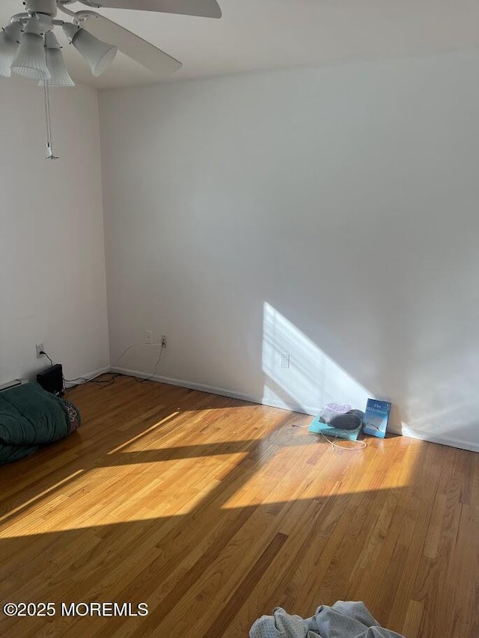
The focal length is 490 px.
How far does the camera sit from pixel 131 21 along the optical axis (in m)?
2.61

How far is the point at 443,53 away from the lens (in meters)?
2.95

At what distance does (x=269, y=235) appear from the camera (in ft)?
12.1

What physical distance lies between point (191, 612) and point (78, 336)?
2.87m

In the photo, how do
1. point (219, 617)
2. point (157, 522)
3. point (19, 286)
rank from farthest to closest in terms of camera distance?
point (19, 286) > point (157, 522) > point (219, 617)

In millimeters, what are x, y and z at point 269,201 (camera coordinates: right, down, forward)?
(225, -872, 3635)

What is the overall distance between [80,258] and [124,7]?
2767 millimetres

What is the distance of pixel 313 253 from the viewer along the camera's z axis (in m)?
3.55

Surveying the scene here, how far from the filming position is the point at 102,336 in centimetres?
458

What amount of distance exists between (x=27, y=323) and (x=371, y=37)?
309 cm

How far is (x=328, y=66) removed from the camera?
3277 mm

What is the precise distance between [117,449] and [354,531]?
1587 millimetres

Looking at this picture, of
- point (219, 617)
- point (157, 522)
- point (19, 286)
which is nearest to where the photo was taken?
point (219, 617)

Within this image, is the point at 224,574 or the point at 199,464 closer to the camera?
the point at 224,574

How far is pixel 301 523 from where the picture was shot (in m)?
2.47

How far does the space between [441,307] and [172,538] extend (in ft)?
7.10

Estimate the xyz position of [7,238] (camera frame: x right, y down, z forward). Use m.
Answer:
(-1.71, -0.59, 3.60)

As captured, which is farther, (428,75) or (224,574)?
(428,75)

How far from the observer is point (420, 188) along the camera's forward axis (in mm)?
3141

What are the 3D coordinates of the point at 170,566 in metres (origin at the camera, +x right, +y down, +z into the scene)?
(-0.31, 1.09, 2.16)

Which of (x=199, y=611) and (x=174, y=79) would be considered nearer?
(x=199, y=611)

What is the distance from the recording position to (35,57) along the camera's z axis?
178cm

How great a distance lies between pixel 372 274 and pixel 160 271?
1815mm
